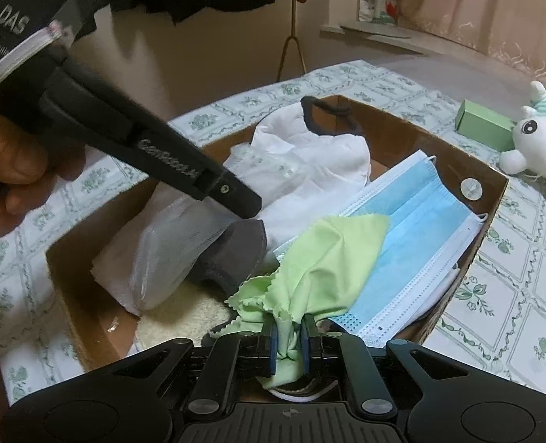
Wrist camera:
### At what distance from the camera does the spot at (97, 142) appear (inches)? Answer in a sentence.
The spot at (97, 142) sits 3.3in from the camera.

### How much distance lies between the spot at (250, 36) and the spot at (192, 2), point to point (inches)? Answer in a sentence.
Taking depth into account, the spot at (250, 36) and the spot at (192, 2) are 27.0in apart.

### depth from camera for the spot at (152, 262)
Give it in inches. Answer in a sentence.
The depth of the spot at (152, 262) is 6.5in.

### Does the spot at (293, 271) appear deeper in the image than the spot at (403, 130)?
No

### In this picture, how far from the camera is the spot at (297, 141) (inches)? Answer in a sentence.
The z-distance from the camera to the spot at (297, 141) is 9.1in.

